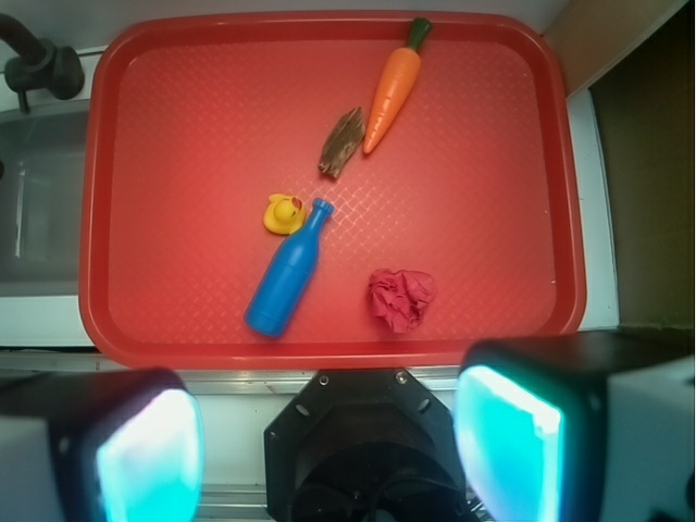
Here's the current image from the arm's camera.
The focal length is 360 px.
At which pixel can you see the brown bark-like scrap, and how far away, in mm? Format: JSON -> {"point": [342, 141], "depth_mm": 289}
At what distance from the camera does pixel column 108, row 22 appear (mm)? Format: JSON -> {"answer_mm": 292}
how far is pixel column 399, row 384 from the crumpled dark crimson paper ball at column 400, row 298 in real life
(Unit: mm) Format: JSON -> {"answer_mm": 70}
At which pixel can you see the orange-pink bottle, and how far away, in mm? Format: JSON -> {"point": null, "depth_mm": null}
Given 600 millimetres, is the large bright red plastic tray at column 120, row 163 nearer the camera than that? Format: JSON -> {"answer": true}
